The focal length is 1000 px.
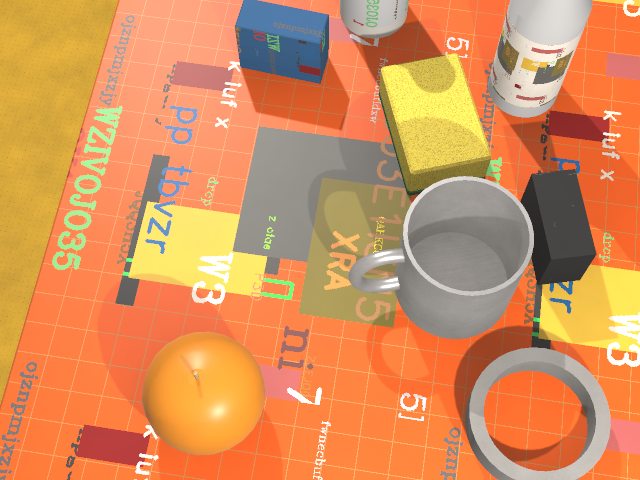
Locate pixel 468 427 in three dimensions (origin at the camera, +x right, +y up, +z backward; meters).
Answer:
(0.102, -0.129, -0.687)

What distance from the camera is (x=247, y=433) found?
0.662 metres

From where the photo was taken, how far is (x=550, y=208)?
712 mm

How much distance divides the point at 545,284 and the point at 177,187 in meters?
0.291

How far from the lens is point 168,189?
30.56 inches

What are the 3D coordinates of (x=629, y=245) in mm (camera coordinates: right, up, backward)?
(234, -4, -755)

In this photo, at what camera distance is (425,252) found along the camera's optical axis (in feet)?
2.458

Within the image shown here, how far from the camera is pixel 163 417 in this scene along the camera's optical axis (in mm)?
641

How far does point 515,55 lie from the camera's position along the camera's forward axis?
0.735 metres

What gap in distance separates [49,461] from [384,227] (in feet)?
0.972

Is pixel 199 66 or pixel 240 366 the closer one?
pixel 240 366

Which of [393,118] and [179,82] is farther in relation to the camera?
[179,82]

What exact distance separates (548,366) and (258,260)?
22.5cm

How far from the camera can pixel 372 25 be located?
814 millimetres

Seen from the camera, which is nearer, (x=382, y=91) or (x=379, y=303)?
(x=379, y=303)

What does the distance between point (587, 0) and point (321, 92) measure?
224 mm

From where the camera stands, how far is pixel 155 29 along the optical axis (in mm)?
836
